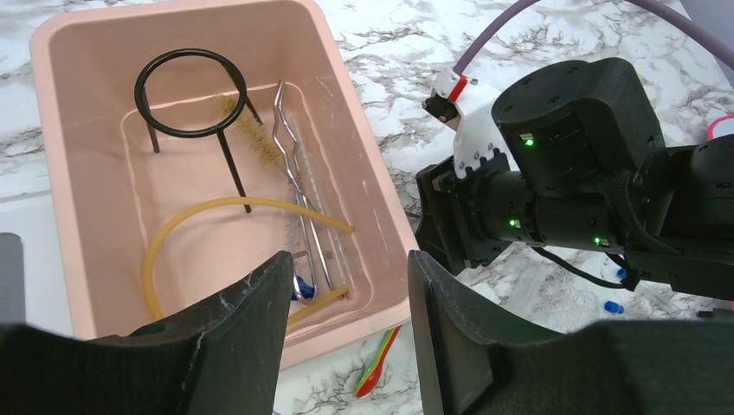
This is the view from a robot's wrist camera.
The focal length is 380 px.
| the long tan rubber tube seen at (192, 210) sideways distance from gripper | Left 15 cm. |
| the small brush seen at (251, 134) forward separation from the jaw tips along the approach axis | 23 cm. |
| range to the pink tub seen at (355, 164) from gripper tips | 18 cm. |
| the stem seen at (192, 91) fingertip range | 31 cm. |
